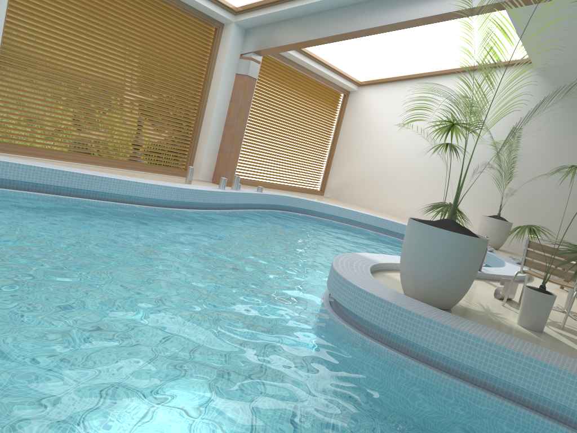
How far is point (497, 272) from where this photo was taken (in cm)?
659

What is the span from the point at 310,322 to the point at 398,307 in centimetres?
67

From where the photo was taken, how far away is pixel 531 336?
3911mm

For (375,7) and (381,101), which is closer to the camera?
(375,7)

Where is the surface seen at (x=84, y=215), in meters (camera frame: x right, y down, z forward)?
(-2.24, -0.02, 5.48)

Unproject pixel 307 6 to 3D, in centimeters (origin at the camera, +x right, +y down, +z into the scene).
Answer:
(33, -360, 857)

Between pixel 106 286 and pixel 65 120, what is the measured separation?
5.21 meters

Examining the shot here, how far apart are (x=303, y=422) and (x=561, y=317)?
3750 millimetres

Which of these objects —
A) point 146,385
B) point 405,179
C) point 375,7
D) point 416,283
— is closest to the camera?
point 146,385

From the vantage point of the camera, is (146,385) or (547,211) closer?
(146,385)

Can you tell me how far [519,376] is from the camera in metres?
3.10

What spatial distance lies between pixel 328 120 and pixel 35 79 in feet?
27.1

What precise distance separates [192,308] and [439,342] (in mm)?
1685

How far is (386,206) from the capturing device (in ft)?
43.5

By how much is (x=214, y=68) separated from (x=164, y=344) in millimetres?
7715

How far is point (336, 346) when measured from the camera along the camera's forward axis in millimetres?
3386

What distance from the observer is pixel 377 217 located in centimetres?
1071

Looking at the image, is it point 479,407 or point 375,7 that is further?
point 375,7

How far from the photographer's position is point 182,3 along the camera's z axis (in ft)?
28.2

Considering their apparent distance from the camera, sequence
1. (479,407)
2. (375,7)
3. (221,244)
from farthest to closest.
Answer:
(375,7) > (221,244) > (479,407)

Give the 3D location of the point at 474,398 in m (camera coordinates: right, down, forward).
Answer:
(1.14, 1.12, 3.07)

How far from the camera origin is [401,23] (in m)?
7.98

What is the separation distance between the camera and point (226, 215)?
7939mm
